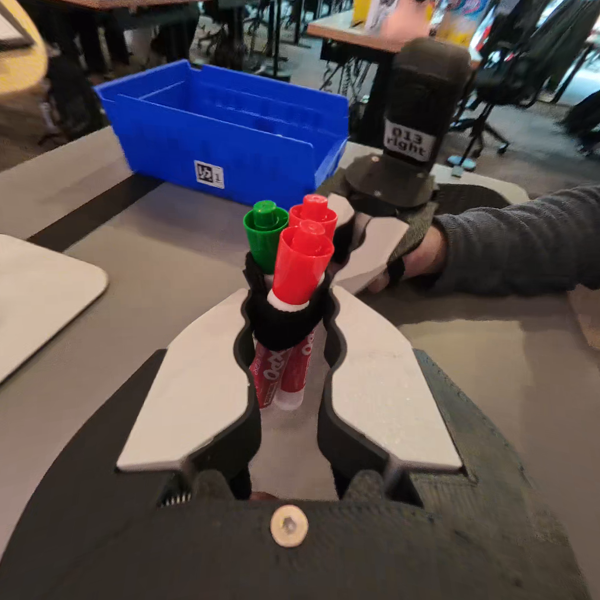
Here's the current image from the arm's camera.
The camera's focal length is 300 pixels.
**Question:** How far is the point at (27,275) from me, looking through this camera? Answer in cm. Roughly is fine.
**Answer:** 28

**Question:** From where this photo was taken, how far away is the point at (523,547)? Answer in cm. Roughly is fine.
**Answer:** 5

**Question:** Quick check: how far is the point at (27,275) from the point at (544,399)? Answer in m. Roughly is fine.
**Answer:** 0.50

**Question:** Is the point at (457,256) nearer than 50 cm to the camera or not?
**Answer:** yes

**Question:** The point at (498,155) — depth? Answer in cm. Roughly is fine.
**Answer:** 294

